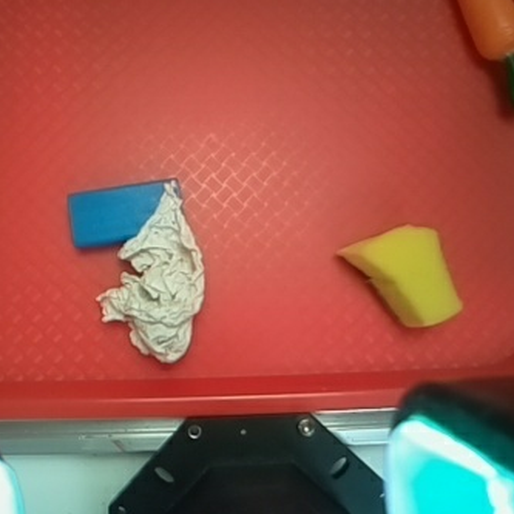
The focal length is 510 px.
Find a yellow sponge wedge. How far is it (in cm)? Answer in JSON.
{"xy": [409, 275], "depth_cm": 26.8}
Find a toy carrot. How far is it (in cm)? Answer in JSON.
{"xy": [486, 5], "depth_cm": 27.9}
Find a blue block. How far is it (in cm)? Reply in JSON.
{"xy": [118, 213], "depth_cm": 27.2}
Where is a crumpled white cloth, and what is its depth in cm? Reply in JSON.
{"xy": [156, 281], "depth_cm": 25.9}
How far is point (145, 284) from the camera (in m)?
0.26
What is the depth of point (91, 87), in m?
0.29
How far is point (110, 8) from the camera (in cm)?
29.3
